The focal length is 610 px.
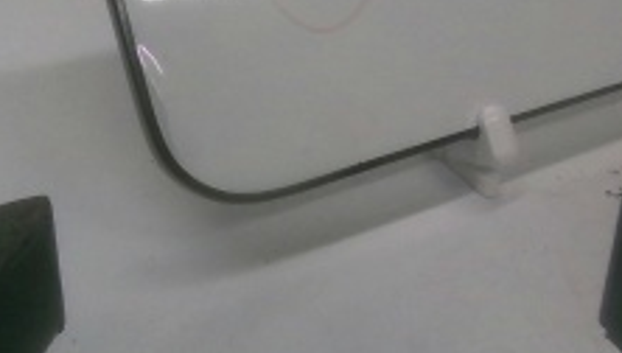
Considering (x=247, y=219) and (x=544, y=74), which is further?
(x=544, y=74)

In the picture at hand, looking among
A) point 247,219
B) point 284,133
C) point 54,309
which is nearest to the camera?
point 54,309

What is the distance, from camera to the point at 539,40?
0.810 ft

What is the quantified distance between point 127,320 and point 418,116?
4.80 inches

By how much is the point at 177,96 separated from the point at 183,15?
0.025 meters

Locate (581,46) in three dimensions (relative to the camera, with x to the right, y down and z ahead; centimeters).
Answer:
(11.0, -5.3, 25.6)

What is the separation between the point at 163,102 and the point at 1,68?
14.8cm

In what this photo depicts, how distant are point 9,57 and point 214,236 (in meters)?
0.159

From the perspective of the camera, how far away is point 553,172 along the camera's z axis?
10.27 inches

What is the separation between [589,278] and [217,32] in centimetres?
15.2

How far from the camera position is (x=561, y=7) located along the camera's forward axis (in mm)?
252

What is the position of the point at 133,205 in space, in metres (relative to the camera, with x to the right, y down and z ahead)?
(-0.067, 0.011, 0.224)

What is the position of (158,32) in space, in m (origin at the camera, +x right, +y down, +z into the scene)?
(-0.047, -0.044, 0.183)

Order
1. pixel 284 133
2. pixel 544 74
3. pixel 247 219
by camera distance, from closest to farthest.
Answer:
1. pixel 284 133
2. pixel 247 219
3. pixel 544 74

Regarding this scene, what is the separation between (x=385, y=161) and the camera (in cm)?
21.6

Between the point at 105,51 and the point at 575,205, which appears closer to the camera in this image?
the point at 575,205

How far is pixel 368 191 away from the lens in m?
0.241

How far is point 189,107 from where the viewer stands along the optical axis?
0.611 feet

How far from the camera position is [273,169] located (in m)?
0.198

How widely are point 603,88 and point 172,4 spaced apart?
0.182m

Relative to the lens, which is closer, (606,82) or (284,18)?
(284,18)

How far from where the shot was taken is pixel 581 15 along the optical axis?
257 mm

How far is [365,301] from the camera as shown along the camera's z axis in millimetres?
200
